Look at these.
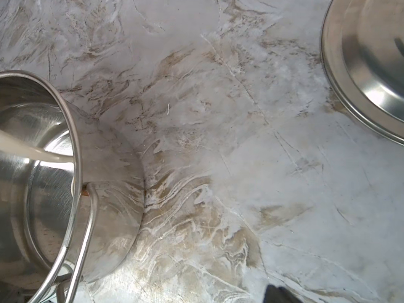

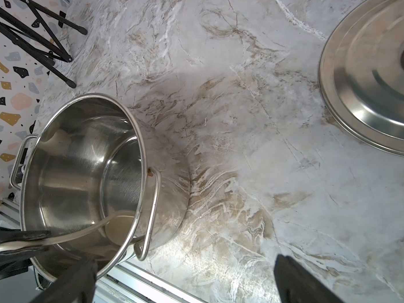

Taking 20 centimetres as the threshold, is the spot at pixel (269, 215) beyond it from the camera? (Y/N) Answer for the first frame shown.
Y
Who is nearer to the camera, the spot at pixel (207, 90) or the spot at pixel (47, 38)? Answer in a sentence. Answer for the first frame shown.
Measured from the camera, the closer of the spot at pixel (207, 90) and the spot at pixel (47, 38) is the spot at pixel (207, 90).
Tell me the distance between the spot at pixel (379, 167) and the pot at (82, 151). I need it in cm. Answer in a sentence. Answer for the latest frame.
The spot at pixel (379, 167) and the pot at (82, 151) are 52.7 centimetres apart.
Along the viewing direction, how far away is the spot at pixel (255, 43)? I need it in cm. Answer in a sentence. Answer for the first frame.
Looking through the camera, the spot at pixel (255, 43) is about 38.5 centimetres away.
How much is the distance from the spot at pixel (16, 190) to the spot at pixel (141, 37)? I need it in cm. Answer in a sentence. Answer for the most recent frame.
The vector from the spot at pixel (16, 190) to the spot at pixel (141, 37) has a length of 65.6 centimetres.
